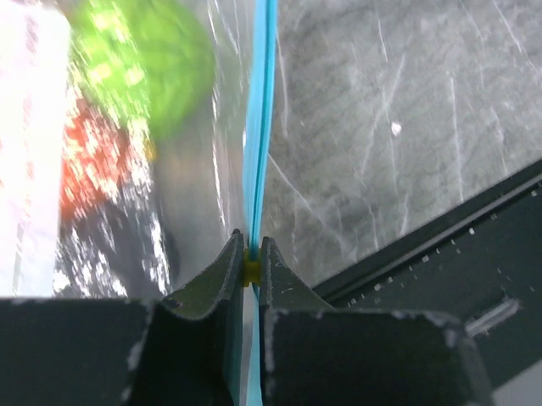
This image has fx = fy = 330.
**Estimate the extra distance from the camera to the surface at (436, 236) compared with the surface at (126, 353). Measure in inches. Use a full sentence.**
The depth of the surface at (436, 236) minus the depth of the surface at (126, 353) comes out to 8.4 inches.

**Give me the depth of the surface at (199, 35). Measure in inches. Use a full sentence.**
In this image, the depth of the surface at (199, 35) is roughly 9.1 inches.

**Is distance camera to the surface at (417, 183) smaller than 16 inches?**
Yes.

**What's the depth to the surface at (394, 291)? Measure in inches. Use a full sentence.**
From where the picture was taken, the surface at (394, 291) is about 9.6 inches away.

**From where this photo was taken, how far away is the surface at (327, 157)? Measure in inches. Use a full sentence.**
From the viewpoint of this photo, the surface at (327, 157) is 9.4 inches away.

